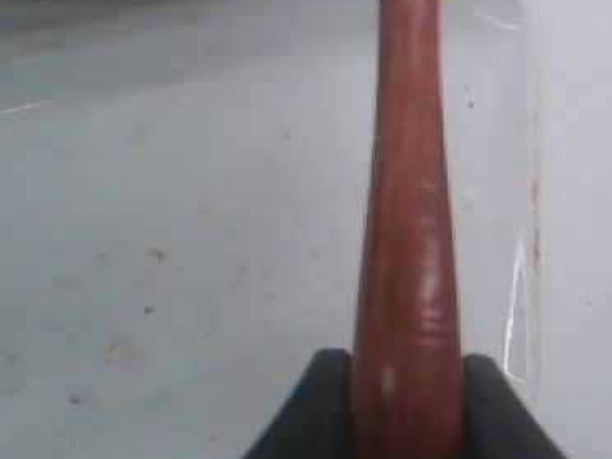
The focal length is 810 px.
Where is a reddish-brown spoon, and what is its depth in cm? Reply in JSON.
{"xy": [405, 349], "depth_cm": 9.6}
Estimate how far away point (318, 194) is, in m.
0.242
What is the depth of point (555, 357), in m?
0.331
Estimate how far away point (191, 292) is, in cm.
22.6
